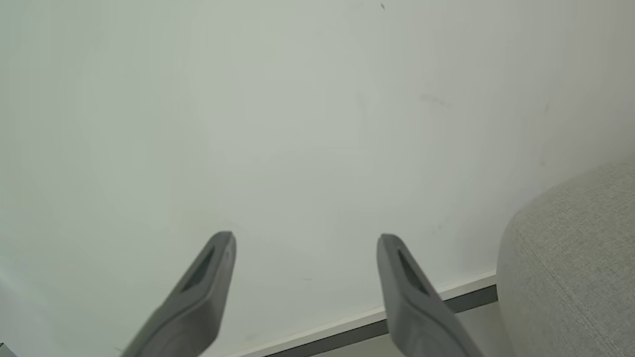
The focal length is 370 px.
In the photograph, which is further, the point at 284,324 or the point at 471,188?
the point at 284,324

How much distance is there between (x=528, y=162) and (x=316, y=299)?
0.489 metres

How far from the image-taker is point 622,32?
55.1cm

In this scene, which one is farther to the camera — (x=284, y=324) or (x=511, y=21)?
(x=284, y=324)

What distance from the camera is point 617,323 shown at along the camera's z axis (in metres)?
0.242

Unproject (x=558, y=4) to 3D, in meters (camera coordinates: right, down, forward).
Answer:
(0.351, -0.253, 0.550)

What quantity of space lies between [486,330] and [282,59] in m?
0.625

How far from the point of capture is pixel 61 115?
68.1 cm

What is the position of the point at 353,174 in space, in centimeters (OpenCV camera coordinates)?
(6.4, -0.6, 66.5)

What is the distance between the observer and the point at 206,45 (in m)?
0.616

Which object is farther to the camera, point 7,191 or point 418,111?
point 7,191

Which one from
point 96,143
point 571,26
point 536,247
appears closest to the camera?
point 536,247

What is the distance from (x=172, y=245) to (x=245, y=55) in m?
0.417

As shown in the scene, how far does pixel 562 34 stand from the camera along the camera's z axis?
56.1 centimetres

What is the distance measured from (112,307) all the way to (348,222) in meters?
0.615

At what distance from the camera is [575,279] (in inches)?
11.58

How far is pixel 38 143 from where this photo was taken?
2.311 feet

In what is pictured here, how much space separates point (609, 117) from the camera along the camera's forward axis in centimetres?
59.3

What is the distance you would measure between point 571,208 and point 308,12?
452mm

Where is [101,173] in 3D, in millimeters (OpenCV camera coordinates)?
(-432, -11, 713)

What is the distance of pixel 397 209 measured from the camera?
26.78 inches

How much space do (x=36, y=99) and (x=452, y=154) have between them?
0.770 metres

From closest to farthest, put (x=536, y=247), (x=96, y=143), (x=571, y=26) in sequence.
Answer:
(x=536, y=247) < (x=571, y=26) < (x=96, y=143)
